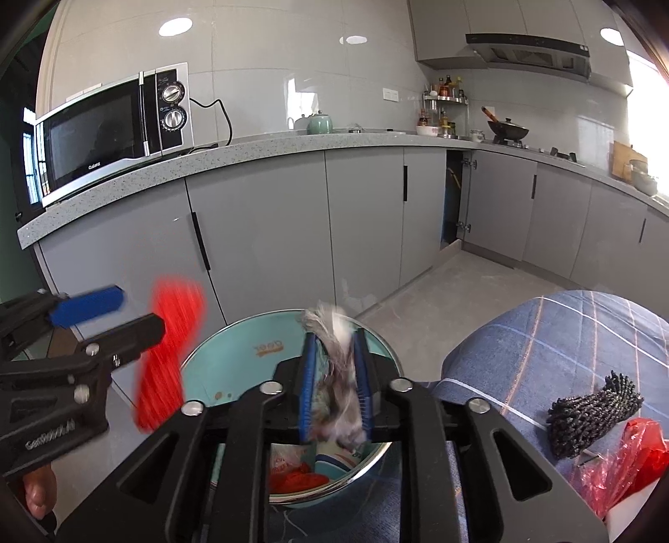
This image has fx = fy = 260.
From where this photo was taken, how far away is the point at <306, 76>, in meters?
1.071 m or so.

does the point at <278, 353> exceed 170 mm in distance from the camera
yes

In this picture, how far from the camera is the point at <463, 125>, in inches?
About 67.7 in.

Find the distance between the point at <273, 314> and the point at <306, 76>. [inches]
roughly 52.9 in

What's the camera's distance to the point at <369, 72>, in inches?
Roughly 50.4 in.

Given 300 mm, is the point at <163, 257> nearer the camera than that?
no

